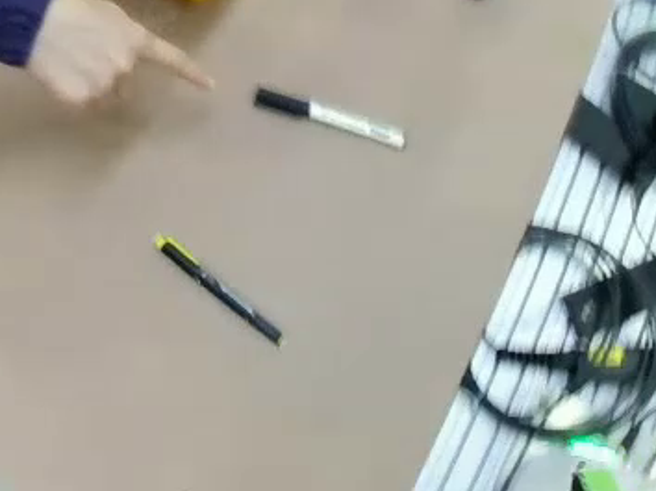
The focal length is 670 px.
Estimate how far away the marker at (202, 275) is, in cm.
54.5
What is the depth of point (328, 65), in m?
0.58
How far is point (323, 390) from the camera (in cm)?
53.5
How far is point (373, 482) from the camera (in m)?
0.53
